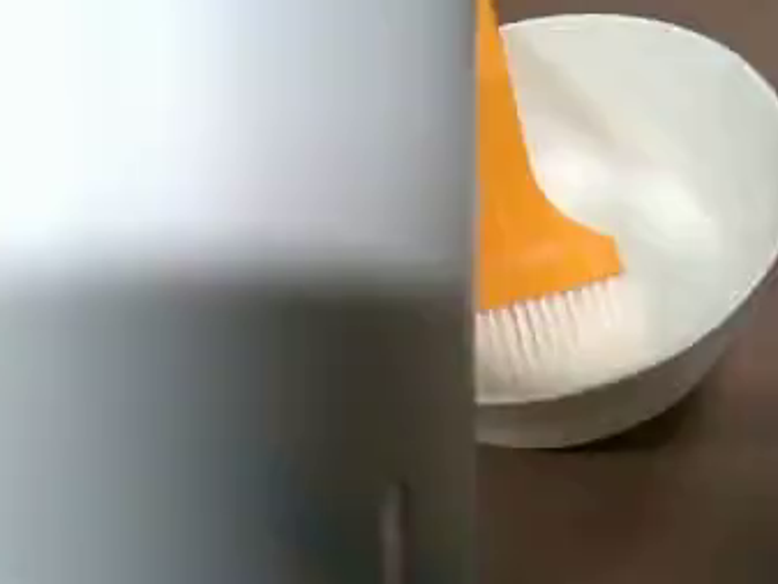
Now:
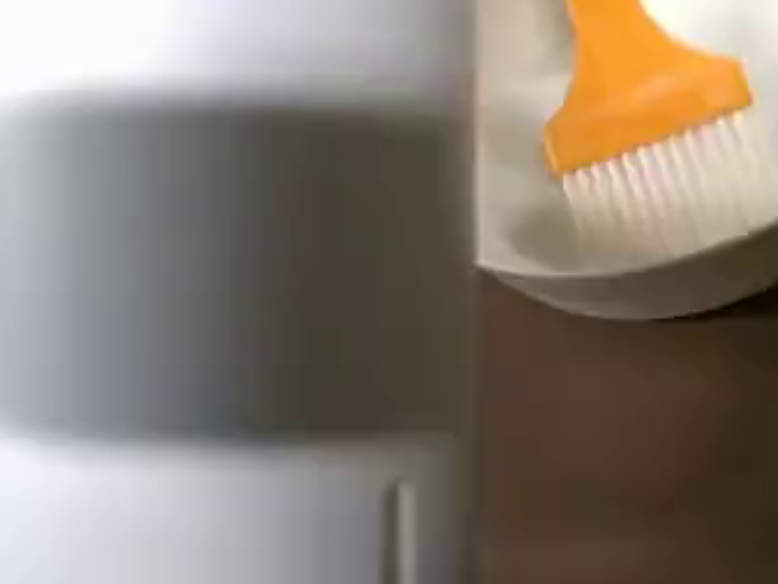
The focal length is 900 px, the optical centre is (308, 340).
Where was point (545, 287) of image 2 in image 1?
hidden
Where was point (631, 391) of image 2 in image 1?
[511, 509]
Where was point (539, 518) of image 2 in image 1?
out of view
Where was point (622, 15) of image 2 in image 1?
[521, 188]
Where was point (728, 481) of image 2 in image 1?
out of view
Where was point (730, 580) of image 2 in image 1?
out of view
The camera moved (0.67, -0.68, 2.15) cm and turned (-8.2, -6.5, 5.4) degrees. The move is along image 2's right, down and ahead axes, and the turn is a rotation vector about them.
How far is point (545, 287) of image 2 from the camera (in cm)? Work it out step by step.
Match in image 1: hidden, so can't triangulate
Estimated depth: about 17.5 cm
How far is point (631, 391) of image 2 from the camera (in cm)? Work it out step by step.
Match in image 1: (511, 509)
Lens distortion: small
Corrected for the turn = (511, 509) rotated by (8.2, 6.5, -5.4) degrees = (627, 357)
Shift in y = 357 - 391 = -34 px
Pixels from centre = 357 - 340 = 17 px
Depth = (focal length * move down - pixels from centre * move ahead) / shift = (900 * (-0.68) - 17 * 2.15) / (-34) = (-612 - 36.55) / (-34) = -648.55 / (-34) = 19.1 cm
